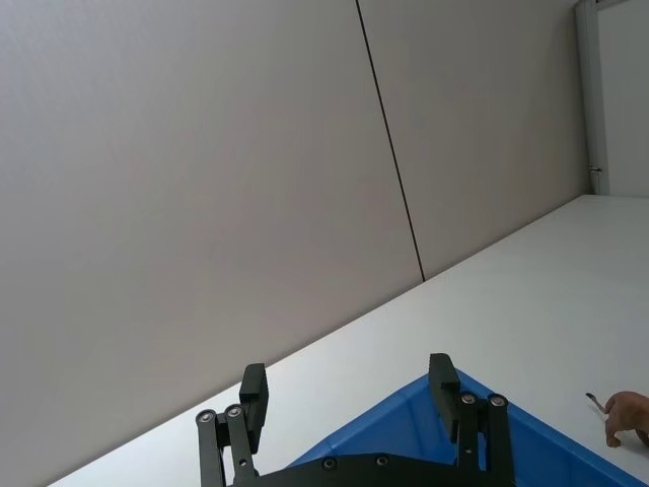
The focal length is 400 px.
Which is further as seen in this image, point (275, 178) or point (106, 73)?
point (275, 178)

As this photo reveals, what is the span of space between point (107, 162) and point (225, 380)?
29.7cm

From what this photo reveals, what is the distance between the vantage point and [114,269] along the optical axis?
1.445 feet

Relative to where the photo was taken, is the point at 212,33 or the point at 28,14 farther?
the point at 212,33

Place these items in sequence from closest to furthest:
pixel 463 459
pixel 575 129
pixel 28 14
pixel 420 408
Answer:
pixel 463 459, pixel 420 408, pixel 28 14, pixel 575 129

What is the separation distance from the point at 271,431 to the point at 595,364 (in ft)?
1.116

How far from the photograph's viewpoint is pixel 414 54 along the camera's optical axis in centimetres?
57.7

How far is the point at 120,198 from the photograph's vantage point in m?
0.440

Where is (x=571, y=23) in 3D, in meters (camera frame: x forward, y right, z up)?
(0.696, 0.432, 0.376)

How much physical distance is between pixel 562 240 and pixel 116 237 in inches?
25.92

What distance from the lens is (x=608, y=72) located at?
672 mm

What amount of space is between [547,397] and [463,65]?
483 millimetres

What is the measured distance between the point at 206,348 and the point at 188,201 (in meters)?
0.182

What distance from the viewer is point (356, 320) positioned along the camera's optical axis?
0.594 m

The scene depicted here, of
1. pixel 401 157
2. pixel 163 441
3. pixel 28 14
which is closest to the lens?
pixel 28 14

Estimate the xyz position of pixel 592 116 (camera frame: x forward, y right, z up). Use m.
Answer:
(0.721, 0.486, 0.221)

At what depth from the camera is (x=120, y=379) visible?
46.0 cm

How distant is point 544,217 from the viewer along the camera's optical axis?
752 millimetres

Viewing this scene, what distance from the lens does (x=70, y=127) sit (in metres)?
0.414

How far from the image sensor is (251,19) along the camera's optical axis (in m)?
0.476

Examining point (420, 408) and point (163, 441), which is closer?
point (420, 408)

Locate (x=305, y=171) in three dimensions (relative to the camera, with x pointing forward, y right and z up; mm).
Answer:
(531, -27, 87)

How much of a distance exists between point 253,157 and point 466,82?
0.366 m
